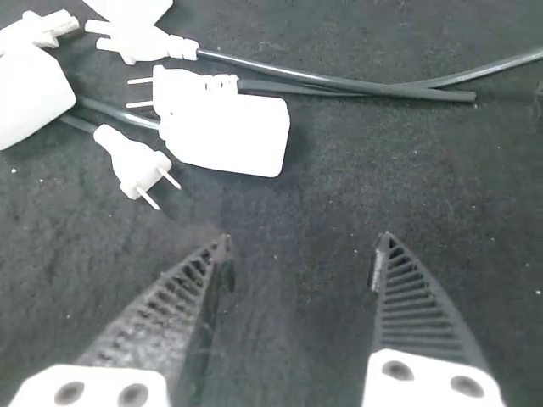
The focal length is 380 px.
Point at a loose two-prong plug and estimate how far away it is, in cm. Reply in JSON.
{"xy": [131, 165], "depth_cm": 17.3}
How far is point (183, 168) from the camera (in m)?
0.18
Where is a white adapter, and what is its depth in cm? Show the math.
Pixel: (225, 131)
Edges: (161, 122), (286, 139)
Size in the image = √((286 − 161)² + (139 − 122)²) = 126 px
True size ≈ 5.8 cm
Depth = focal length × true size / size in the image = 380 × 5.8 / 126 = 17.5 cm
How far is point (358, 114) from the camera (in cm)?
17.7
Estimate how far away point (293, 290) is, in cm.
16.0
